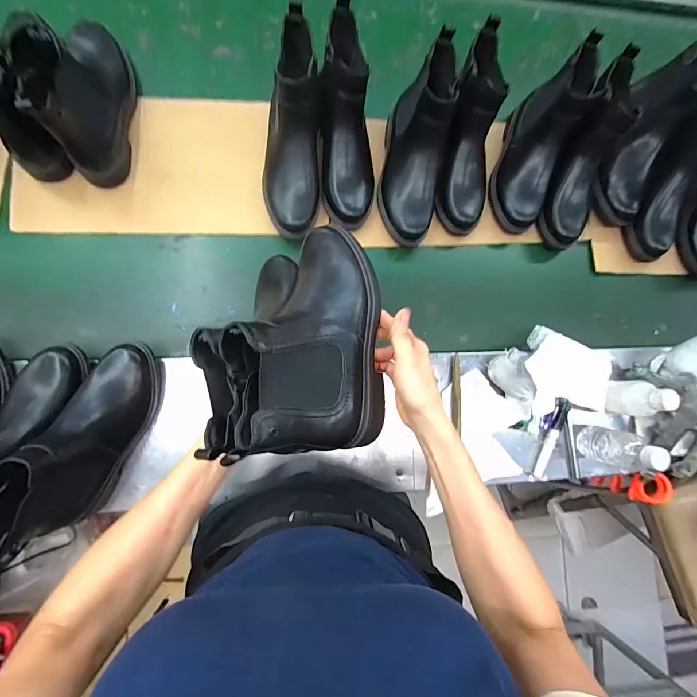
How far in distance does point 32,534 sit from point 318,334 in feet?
1.376

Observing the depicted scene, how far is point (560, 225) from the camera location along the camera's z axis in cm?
68.2

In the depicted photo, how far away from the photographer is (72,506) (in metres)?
0.452

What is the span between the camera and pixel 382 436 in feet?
1.946

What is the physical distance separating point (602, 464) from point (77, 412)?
83.8 cm

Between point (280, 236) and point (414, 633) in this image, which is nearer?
point (414, 633)

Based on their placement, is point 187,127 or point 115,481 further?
point 187,127

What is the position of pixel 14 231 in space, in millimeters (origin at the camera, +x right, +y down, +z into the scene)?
(-552, -193, 584)

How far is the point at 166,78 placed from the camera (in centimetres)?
65.8

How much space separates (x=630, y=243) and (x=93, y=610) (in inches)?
39.03

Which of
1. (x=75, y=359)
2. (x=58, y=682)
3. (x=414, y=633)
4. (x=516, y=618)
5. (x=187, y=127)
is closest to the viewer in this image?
(x=414, y=633)

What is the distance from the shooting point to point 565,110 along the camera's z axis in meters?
0.586

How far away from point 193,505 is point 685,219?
104.0 cm

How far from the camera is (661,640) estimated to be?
1.514 meters

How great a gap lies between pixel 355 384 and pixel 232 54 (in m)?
0.714

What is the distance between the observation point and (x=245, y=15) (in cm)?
68.9

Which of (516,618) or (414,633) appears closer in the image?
(414,633)

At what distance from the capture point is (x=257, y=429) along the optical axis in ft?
1.012

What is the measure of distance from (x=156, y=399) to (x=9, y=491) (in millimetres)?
190

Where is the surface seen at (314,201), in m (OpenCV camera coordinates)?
(-0.059, -0.254, 0.616)

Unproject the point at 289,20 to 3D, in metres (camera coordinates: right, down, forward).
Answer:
(-0.084, -0.466, 0.508)

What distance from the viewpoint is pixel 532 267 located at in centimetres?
72.3

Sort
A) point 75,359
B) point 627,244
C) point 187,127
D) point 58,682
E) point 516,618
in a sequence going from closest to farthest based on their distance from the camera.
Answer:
point 58,682
point 516,618
point 75,359
point 187,127
point 627,244
